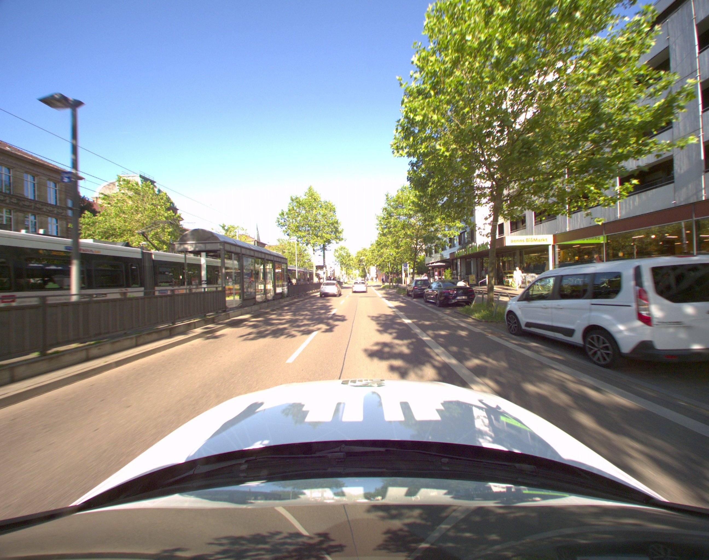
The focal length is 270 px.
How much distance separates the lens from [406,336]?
7.09 meters

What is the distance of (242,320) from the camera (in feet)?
32.0

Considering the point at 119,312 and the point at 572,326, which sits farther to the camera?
the point at 119,312

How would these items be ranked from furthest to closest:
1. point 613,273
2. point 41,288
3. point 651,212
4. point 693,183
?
point 651,212 > point 693,183 > point 41,288 > point 613,273

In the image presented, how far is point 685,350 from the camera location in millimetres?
3713

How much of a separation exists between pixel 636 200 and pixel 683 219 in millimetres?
4960

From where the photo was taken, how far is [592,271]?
4.77m

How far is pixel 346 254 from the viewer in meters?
77.2

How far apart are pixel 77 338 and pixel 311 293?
2026 centimetres

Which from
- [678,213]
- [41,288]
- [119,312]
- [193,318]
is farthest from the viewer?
[678,213]

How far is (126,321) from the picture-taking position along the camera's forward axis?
564cm

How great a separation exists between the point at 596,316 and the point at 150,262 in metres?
19.0

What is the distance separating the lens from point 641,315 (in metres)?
4.00

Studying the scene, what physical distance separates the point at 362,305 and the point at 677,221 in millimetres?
14956

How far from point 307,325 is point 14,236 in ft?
34.6

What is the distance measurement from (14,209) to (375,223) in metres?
39.9

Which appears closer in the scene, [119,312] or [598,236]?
[119,312]

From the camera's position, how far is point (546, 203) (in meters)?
10.2

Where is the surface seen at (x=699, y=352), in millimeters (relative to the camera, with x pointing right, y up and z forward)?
(4773, -1022, 3721)

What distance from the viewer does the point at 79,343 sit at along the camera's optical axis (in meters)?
4.82

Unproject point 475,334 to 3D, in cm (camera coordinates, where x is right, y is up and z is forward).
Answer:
(321, -153, 735)

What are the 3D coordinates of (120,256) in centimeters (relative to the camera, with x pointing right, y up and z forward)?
(-1178, 106, 1309)

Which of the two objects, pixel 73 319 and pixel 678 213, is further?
pixel 678 213
